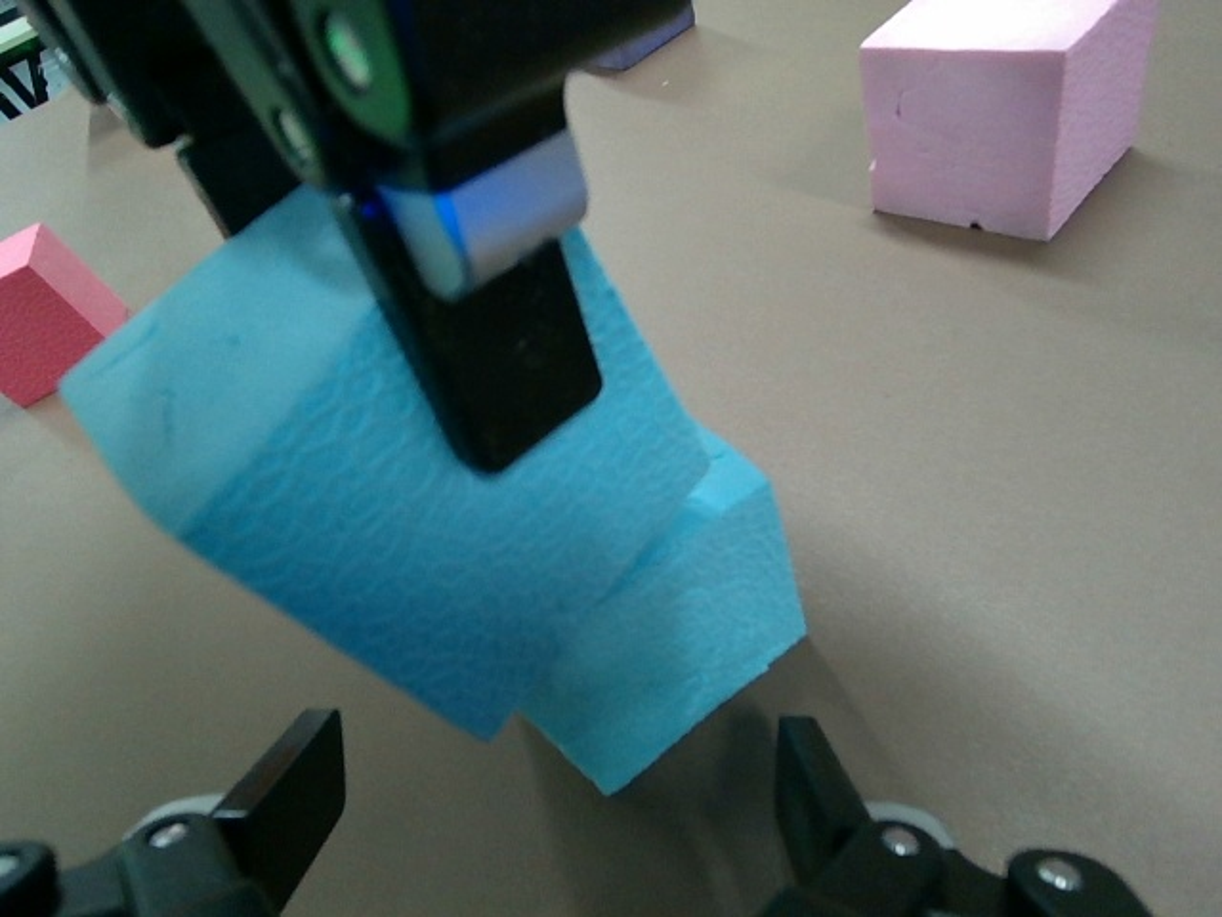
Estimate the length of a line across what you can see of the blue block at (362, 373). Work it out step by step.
Real size ≈ 7.8 cm
Edge pixels: (217, 252), (613, 583)
Size in the image = √((613 − 217)² + (583 − 252)²) = 516 px
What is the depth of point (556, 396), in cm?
10.0
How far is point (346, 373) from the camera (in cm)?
8.8
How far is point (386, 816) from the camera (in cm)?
18.2
